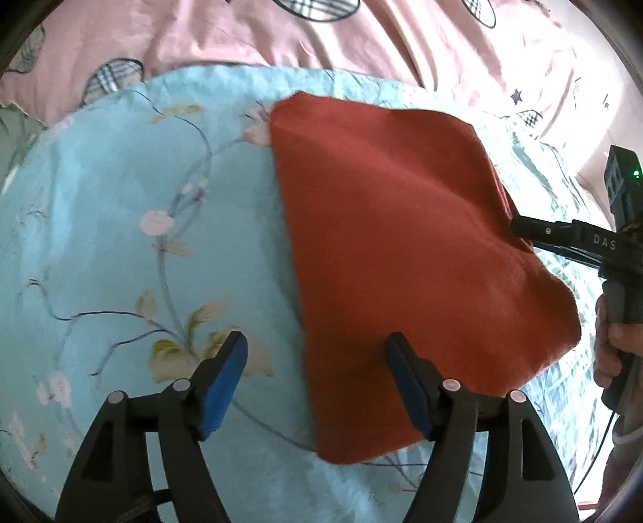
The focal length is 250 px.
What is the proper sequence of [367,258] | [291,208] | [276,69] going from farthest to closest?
[276,69]
[291,208]
[367,258]

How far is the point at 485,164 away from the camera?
18.5 cm

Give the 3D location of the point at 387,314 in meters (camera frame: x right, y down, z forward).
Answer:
(0.038, 0.024, 0.129)

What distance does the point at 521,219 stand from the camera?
0.512 ft

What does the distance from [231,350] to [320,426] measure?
7.5cm

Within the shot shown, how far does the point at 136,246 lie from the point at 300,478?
0.20 metres

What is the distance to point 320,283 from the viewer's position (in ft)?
0.47

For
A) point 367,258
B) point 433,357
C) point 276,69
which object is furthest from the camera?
point 276,69

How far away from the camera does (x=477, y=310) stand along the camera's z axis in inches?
5.18

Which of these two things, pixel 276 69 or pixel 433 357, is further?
pixel 276 69

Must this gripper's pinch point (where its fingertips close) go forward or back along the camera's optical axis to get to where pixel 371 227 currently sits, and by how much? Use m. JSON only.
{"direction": "forward", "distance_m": 0.022}

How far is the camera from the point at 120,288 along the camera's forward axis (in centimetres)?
14.3

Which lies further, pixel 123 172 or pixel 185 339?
pixel 123 172

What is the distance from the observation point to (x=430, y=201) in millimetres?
171

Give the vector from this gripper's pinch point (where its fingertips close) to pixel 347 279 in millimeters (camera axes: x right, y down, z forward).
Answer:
(17, -30, 8)

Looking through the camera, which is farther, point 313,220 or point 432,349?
point 313,220

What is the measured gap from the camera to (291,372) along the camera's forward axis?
0.467ft

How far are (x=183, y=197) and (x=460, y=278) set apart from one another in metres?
0.22

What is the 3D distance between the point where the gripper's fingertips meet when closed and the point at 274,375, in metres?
0.04

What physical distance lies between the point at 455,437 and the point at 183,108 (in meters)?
0.36

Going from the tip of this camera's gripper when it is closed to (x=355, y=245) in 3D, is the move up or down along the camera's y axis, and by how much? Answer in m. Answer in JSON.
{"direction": "up", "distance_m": 0.050}

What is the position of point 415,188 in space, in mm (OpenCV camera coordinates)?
(76, -63, 175)

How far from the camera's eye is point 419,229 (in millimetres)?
156

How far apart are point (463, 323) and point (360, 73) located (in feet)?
1.23

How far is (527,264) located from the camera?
15.2 centimetres

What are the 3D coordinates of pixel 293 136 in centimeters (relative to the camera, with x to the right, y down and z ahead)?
(-2.0, -11.8, 19.7)

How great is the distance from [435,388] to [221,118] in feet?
0.97
